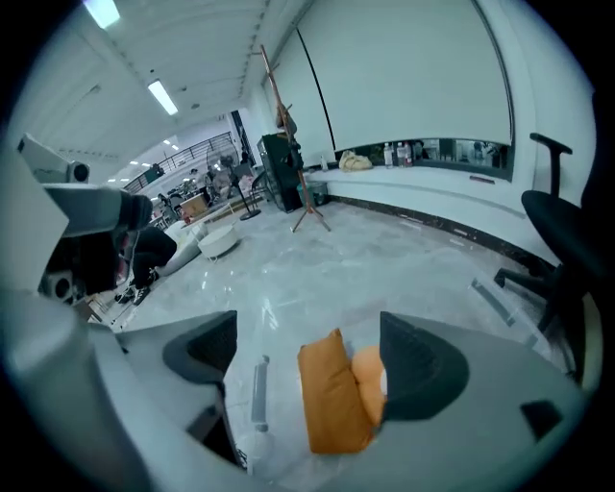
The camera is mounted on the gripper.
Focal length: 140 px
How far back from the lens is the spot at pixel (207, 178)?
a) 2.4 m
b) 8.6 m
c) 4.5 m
c
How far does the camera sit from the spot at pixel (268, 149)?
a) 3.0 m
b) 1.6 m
b
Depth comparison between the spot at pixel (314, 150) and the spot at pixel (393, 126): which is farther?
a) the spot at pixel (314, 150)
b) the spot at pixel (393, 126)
a
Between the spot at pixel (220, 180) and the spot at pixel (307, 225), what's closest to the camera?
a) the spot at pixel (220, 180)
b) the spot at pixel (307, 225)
b
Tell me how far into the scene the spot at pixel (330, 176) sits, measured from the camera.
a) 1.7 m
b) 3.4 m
a
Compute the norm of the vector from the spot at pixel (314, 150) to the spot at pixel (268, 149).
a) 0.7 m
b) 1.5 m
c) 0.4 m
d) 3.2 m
a
